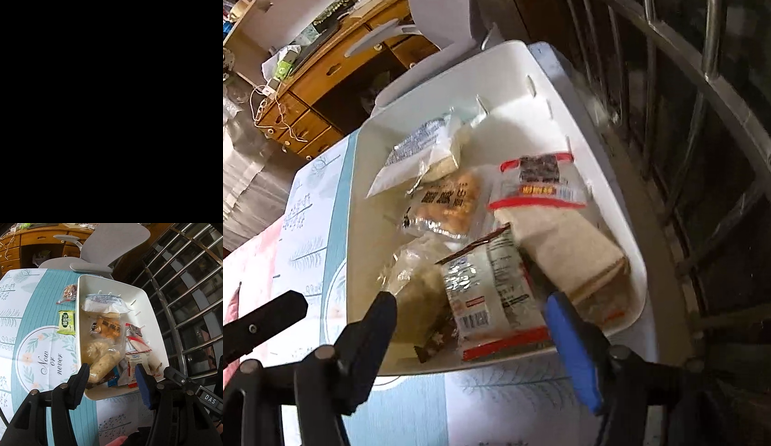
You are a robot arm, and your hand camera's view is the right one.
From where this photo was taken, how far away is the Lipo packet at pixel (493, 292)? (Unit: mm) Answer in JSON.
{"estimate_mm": 182}

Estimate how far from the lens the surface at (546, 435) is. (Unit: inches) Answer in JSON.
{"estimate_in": 7.9}

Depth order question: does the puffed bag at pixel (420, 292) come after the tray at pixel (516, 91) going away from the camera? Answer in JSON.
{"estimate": false}

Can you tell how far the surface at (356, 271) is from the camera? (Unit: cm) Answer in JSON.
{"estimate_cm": 25.1}

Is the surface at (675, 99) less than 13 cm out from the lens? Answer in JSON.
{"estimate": false}

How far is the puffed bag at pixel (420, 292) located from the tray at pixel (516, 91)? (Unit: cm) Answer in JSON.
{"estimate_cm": 28.0}

